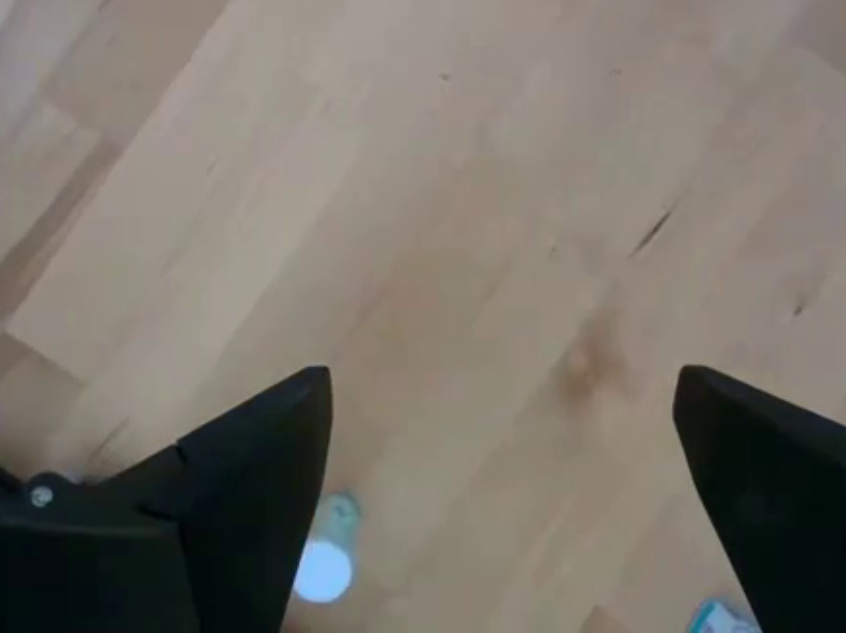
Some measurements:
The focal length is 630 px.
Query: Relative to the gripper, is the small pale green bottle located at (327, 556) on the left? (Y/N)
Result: Y
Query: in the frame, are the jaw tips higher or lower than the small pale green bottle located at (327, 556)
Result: higher
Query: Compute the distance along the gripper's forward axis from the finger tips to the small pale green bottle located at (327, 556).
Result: around 0.108m
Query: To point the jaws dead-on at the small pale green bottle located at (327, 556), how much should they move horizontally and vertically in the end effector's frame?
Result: left by 0.059m, then down by 0.136m
